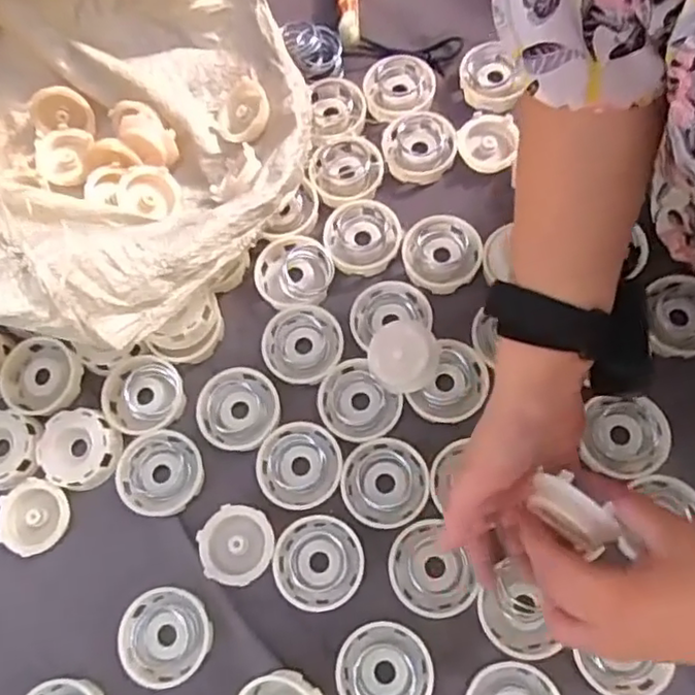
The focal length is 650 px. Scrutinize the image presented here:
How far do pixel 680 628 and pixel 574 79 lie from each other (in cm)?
26.9

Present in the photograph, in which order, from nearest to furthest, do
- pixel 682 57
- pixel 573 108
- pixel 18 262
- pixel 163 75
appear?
pixel 682 57 < pixel 573 108 < pixel 18 262 < pixel 163 75

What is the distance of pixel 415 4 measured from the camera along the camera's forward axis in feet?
1.94

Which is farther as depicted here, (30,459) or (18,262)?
(30,459)

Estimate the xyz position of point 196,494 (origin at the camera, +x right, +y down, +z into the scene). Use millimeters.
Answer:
(-113, 110, 486)

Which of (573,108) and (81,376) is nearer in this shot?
(573,108)

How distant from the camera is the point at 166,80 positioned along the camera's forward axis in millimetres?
551

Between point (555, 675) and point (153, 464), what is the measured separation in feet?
1.03

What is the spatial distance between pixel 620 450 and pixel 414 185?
267mm

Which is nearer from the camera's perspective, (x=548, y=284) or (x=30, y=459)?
(x=548, y=284)

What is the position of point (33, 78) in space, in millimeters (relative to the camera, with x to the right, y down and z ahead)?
(-265, -227, 550)

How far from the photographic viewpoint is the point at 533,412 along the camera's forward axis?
1.151 ft

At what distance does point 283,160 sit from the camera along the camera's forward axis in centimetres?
49.6

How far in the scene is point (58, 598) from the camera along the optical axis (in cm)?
51.0

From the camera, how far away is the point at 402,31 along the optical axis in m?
0.59

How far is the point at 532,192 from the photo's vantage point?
33.9 centimetres

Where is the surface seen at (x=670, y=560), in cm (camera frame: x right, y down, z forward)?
(15.8, 10.4, 31.9)

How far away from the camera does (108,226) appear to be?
0.51 metres

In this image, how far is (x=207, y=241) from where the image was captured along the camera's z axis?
45.6 centimetres

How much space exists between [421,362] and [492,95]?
0.25 meters

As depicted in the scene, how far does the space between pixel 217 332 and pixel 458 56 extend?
1.058ft

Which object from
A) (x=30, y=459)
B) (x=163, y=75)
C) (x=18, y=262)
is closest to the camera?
(x=18, y=262)

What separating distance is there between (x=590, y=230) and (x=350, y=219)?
9.38 inches
